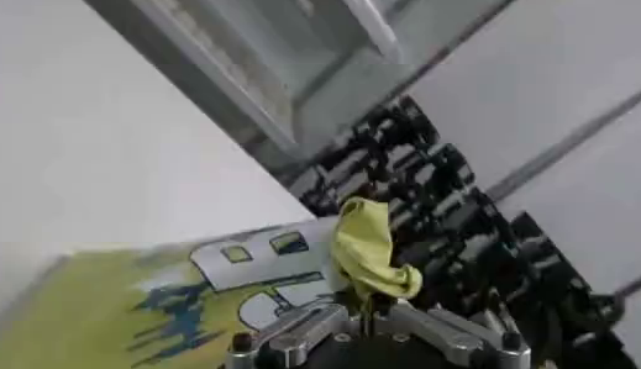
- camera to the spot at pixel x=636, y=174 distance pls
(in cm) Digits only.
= 205.7
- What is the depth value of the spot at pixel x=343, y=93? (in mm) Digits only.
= 1148
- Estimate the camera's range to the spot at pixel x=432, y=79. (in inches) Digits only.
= 64.9
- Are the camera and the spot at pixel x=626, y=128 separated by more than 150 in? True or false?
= false
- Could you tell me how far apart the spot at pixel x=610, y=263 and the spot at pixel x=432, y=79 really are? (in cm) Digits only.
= 177.6
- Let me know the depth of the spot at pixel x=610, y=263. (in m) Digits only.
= 2.394
